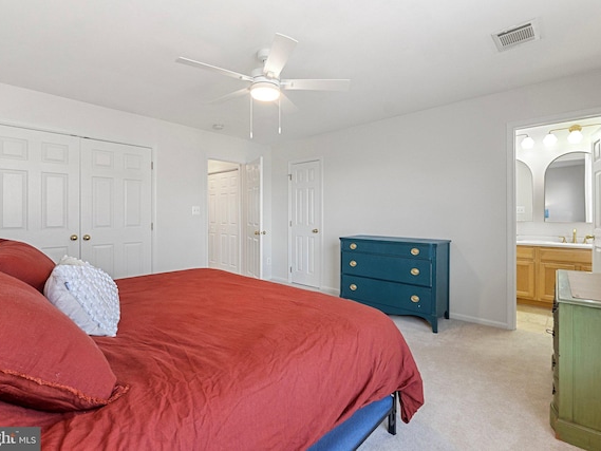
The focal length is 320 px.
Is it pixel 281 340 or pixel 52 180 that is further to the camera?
pixel 52 180

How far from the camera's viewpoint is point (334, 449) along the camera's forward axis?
1284mm

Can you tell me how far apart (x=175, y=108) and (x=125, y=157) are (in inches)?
34.5

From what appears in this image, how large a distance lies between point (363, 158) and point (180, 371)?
3.74 metres

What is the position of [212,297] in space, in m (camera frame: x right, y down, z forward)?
(-0.51, 0.42, 1.87)

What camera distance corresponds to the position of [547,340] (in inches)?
114

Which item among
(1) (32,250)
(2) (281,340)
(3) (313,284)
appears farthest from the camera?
(3) (313,284)

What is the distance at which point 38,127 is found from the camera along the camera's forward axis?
3225mm

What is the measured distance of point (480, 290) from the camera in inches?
132

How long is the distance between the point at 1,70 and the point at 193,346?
3.19 m

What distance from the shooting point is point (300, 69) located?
103 inches

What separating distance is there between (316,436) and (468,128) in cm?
337

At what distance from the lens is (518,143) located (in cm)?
450

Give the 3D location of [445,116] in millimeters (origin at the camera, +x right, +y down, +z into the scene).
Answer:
(1617, -1213, 3532)

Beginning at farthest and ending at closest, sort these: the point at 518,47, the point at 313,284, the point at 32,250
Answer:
the point at 313,284, the point at 518,47, the point at 32,250

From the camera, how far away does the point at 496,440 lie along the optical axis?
163 cm

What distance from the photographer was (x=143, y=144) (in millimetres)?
3962

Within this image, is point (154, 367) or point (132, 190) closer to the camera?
point (154, 367)

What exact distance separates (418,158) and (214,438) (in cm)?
362

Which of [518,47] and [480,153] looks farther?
[480,153]

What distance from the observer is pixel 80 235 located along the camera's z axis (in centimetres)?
353

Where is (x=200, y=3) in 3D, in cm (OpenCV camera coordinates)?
(-58, -129, 187)

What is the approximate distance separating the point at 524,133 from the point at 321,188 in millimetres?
2915
